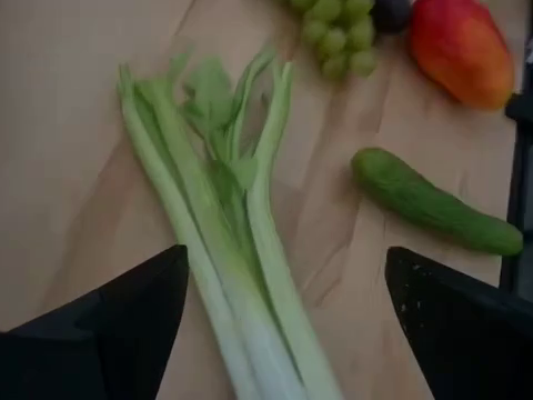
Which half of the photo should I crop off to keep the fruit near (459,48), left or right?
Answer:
left
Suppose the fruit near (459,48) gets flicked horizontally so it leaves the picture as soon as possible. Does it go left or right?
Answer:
right
